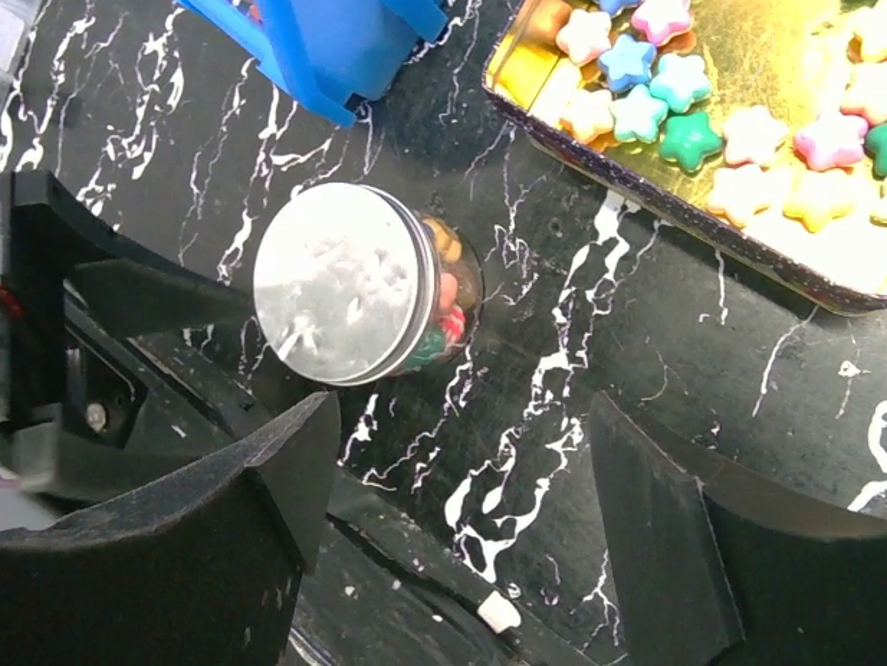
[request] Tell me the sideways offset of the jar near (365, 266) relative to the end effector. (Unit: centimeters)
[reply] Left: 3.9 centimeters
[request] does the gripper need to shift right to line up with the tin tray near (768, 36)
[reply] Yep
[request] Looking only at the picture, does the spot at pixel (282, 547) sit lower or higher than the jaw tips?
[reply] Lower
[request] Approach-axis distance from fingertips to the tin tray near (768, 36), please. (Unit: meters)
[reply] 0.168 meters
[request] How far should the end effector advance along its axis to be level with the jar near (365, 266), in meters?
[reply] 0.097 meters
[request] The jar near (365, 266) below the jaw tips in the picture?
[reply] Nope
